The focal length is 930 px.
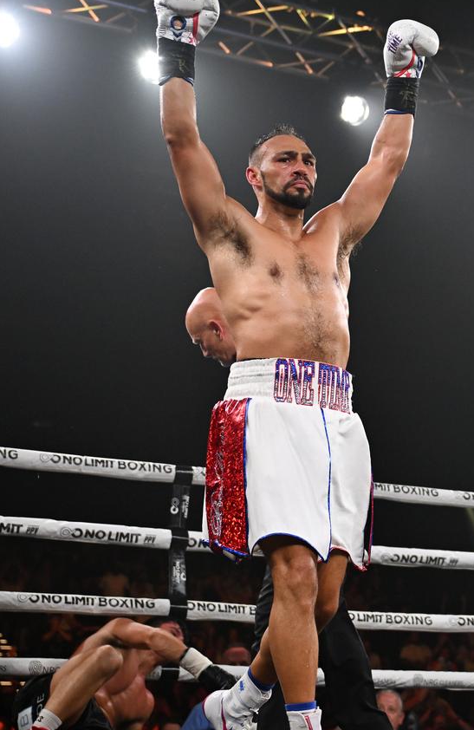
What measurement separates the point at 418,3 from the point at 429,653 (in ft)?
13.7

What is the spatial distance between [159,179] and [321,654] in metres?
4.12

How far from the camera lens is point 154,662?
9.65ft

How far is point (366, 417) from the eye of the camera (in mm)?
6802

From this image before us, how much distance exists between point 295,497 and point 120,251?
426cm

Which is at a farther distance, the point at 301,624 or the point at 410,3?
the point at 410,3

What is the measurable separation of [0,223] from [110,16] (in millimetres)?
1397

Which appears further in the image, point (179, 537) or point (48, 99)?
point (48, 99)

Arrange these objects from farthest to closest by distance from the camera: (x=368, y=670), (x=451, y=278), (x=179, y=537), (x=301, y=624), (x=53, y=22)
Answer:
(x=451, y=278), (x=53, y=22), (x=179, y=537), (x=368, y=670), (x=301, y=624)

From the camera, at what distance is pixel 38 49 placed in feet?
18.3

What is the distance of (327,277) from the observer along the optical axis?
240 centimetres

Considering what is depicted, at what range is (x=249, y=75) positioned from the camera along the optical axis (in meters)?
6.07

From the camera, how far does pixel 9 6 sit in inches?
204

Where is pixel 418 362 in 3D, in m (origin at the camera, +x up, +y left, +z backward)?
(0.02, -1.32, -6.80)

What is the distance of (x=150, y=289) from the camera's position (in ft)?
20.7

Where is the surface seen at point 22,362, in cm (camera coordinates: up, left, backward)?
(1, 144, -621)

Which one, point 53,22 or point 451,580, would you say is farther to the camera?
point 451,580

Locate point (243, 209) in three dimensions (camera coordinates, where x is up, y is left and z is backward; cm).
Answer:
(40, -2, -242)

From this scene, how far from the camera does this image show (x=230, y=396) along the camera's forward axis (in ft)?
7.56

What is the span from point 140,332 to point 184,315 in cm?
33

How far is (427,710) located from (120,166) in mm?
3809

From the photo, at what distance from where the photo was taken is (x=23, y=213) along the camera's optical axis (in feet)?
19.0

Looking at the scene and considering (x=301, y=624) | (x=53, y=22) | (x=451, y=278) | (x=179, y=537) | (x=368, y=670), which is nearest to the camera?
(x=301, y=624)
